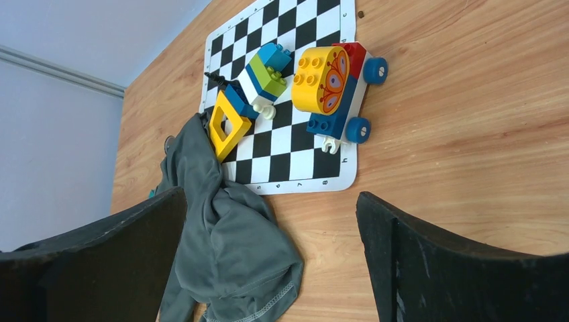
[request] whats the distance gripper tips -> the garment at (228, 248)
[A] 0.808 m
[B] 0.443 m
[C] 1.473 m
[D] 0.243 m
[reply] [D]
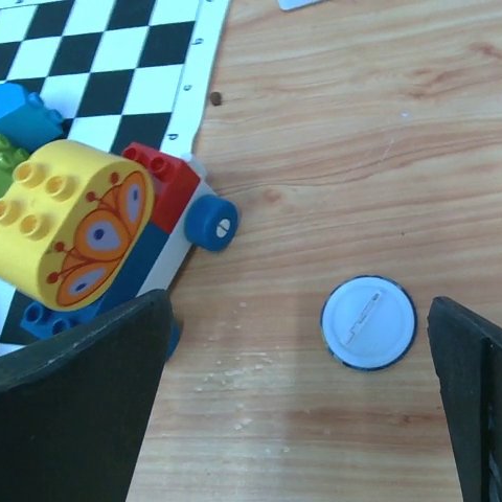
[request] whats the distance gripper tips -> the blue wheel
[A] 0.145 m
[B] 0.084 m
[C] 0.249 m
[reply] [B]
